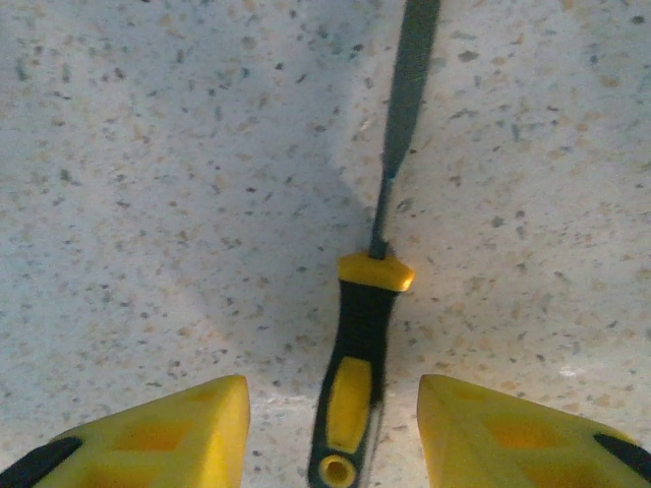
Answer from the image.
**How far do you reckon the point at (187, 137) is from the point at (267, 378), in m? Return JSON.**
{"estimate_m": 0.069}

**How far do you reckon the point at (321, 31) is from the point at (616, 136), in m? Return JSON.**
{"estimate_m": 0.066}

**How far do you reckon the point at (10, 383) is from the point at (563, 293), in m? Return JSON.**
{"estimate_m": 0.177}

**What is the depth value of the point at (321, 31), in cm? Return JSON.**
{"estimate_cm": 9.0}

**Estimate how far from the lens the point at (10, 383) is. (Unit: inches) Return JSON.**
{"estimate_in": 5.5}

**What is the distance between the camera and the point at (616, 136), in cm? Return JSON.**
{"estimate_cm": 7.9}

